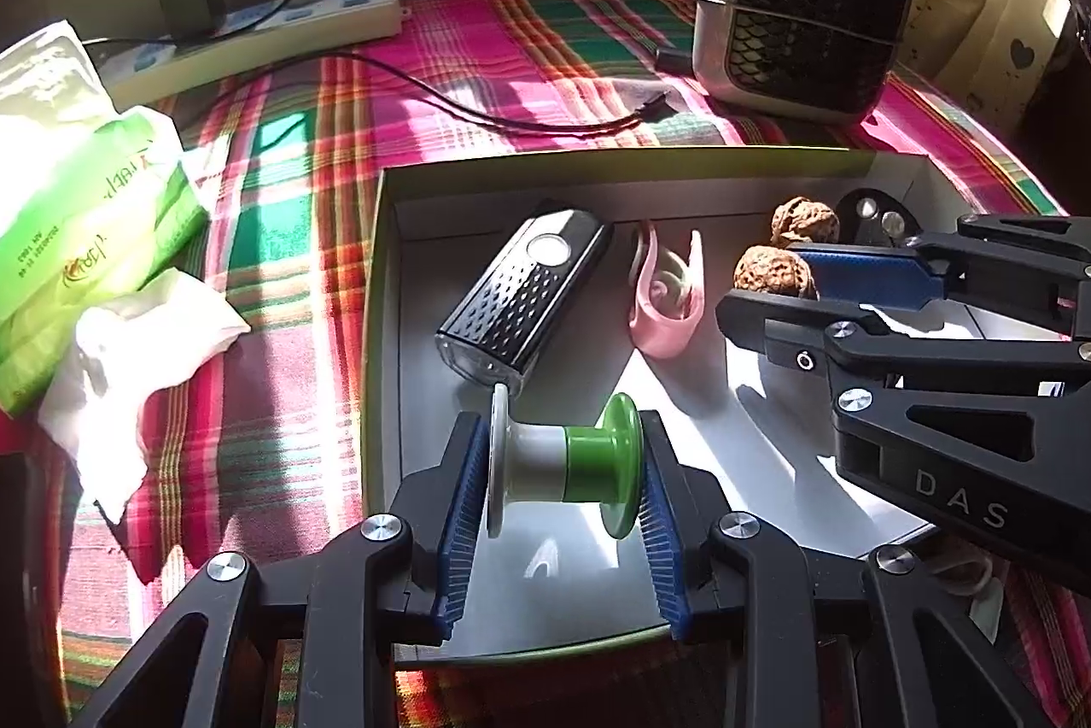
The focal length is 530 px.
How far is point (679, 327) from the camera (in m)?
0.15
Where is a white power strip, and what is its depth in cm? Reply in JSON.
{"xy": [350, 13], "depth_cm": 29.2}
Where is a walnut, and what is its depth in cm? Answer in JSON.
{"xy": [777, 271], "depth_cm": 14.6}
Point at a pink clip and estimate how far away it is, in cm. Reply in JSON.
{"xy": [668, 286], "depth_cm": 16.5}
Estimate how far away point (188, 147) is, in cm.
23.4
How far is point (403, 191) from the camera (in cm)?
17.2
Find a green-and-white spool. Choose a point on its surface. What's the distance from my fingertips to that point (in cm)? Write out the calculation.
Where the fingertips would meet: at (554, 429), depth ~ 13.1 cm
Green-and-white spool: at (535, 460), depth ~ 10.1 cm
Forward = object depth - fingertip depth = 10.1 - 13.1 = -3.0 cm
Right of the fingertips ~ -0.4 cm
Down from the fingertips ~ -0.1 cm
Straight-line distance = sqrt(forward**2 + right**2 + down**2) = sqrt((-3.0)**2 + (-0.4)**2 + (-0.1)**2) = 3.0 cm
